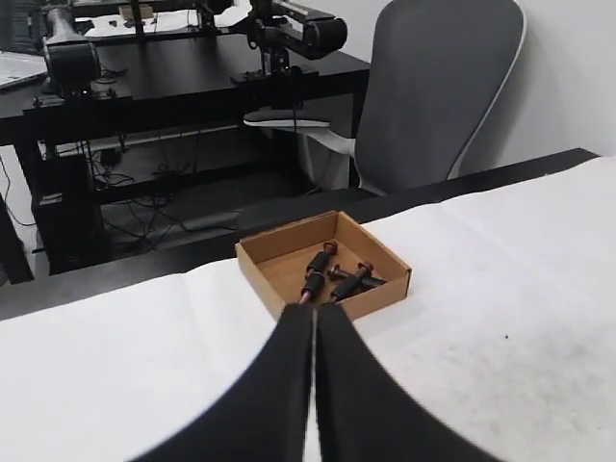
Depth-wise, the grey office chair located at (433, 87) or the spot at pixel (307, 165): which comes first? grey office chair located at (433, 87)
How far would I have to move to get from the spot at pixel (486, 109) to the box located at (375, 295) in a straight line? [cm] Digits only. 59.6
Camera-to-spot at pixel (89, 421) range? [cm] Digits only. 42.0
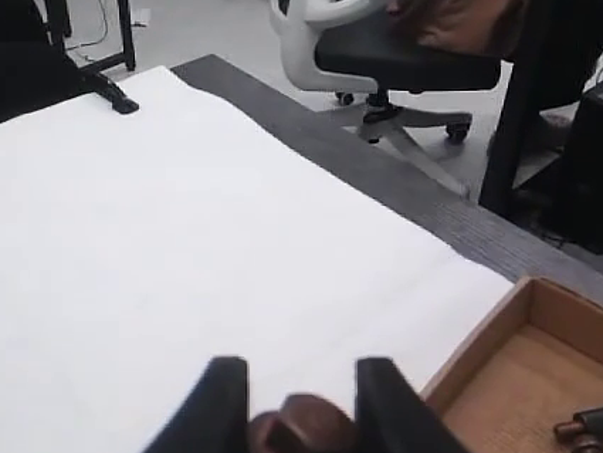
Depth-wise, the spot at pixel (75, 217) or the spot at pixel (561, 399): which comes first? spot at pixel (561, 399)
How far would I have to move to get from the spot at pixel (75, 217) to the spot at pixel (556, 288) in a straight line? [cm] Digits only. 38.1
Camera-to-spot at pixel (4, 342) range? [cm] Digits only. 47.7
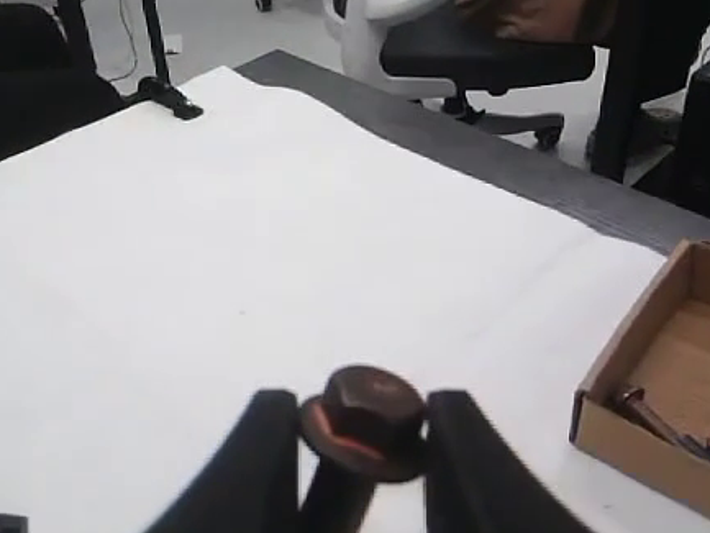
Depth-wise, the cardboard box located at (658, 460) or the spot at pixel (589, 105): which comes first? cardboard box located at (658, 460)
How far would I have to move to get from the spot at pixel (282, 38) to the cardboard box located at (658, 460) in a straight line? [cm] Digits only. 247.3
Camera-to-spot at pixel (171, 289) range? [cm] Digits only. 53.0
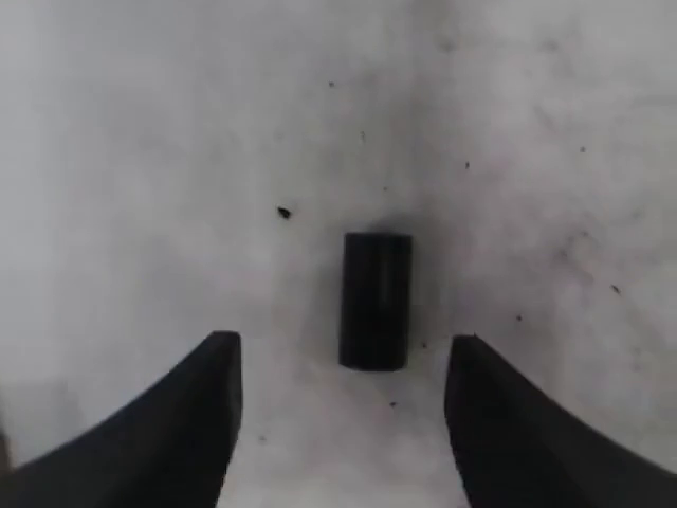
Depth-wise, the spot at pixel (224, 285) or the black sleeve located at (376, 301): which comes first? black sleeve located at (376, 301)
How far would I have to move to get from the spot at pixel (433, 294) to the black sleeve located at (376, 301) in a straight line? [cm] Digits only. 2.1
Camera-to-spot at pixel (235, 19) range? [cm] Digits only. 15.6
